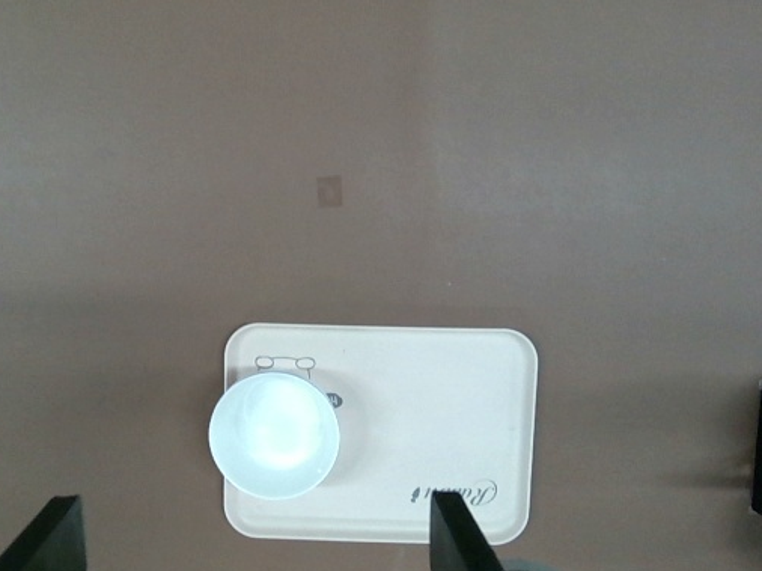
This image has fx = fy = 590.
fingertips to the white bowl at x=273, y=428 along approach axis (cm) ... 39.8
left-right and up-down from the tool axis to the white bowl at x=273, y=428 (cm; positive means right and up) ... (-1.3, -11.4)
